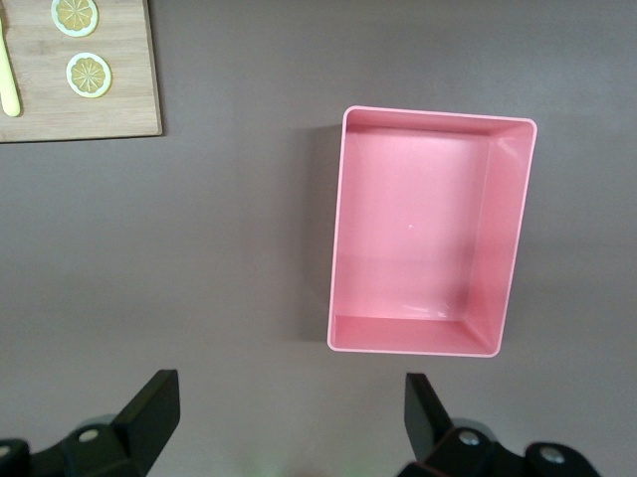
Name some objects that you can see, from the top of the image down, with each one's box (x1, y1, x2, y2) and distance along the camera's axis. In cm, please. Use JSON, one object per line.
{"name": "wooden cutting board", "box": [0, 0, 161, 142], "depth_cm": 52.1}
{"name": "lemon slice", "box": [67, 53, 111, 98], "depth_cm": 52.7}
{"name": "pink plastic bin", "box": [327, 106, 536, 357], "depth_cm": 58.5}

